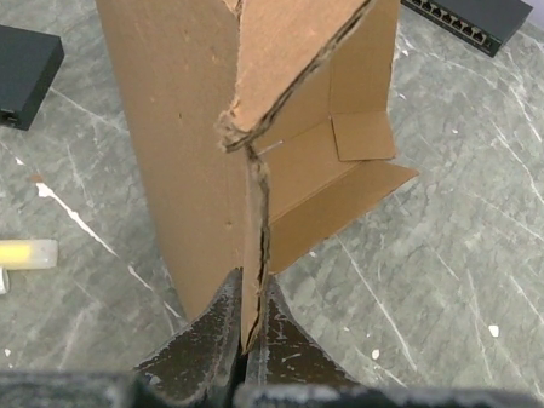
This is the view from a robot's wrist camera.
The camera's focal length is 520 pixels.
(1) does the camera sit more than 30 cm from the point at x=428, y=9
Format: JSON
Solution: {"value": true}
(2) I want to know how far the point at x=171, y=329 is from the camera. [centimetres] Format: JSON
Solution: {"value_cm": 38.2}
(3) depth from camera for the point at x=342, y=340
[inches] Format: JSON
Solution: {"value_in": 15.6}
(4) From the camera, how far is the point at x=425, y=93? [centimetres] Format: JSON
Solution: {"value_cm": 57.2}
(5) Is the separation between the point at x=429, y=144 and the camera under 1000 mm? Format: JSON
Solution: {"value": true}
